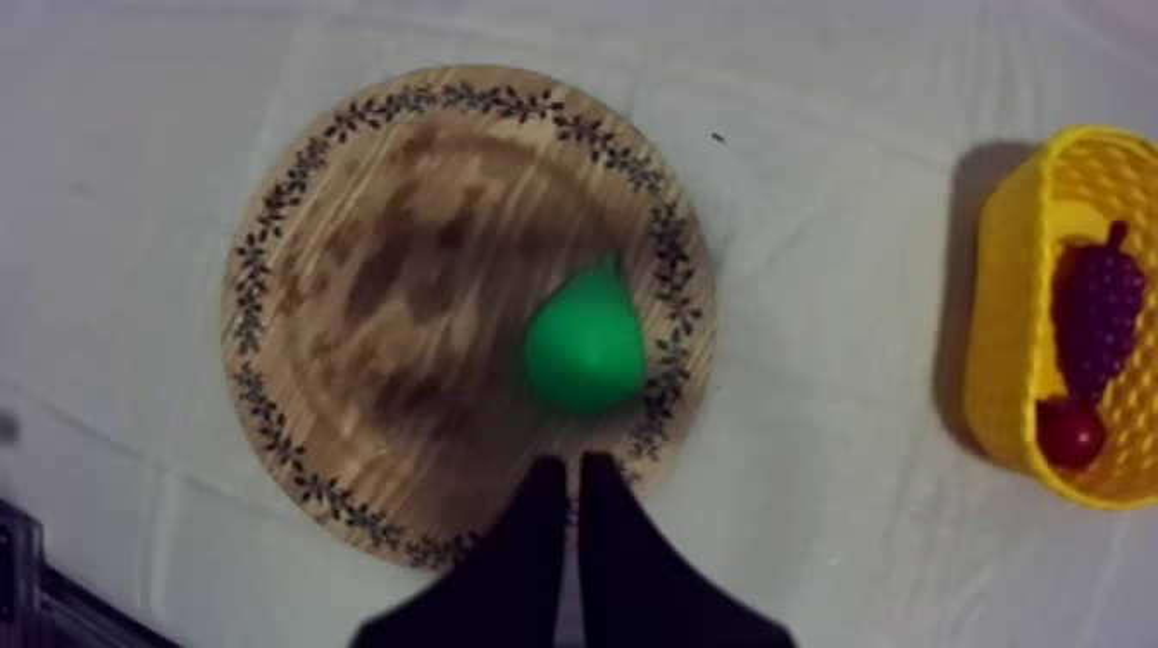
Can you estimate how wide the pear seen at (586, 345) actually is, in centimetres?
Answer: Roughly 6.2 cm
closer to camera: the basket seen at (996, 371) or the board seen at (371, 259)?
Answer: The basket
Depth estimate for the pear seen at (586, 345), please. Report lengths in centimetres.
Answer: Roughly 32.8 cm
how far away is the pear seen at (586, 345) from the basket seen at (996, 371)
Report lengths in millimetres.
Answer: Roughly 227 mm
